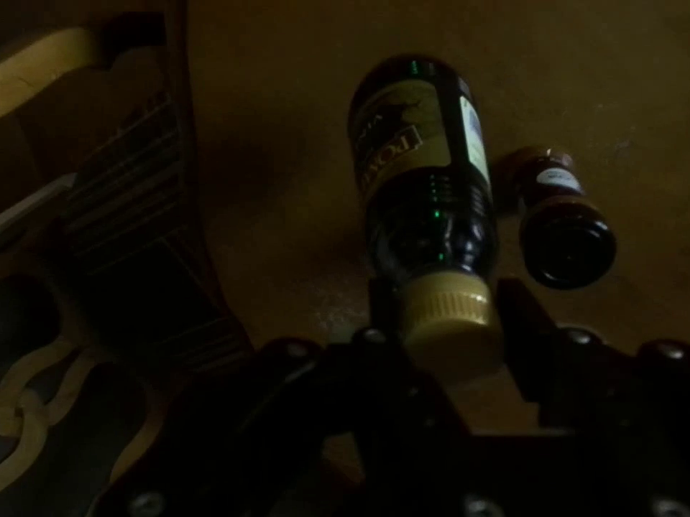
[request] What's the camera depth reading for the little dark jar at column 562, row 228? Write numbers in words.
[reply] two hundred ninety-five millimetres
[request] Which of the two, the surface at column 327, row 198 or the surface at column 501, row 77, is further from the camera?
[reply] the surface at column 327, row 198
[request] Estimate the distance between the camera and the surface at column 507, row 274. Write numbers in words.
[reply] four hundred thirty-seven millimetres
[request] Taking 350 millimetres as the threshold, is the surface at column 597, row 313 beyond it from the camera? Write 1 for yes and 0 for no.
[reply] 1
[request] Pick the farther one: the surface at column 347, row 253 or the surface at column 467, row 219.
[reply] the surface at column 347, row 253
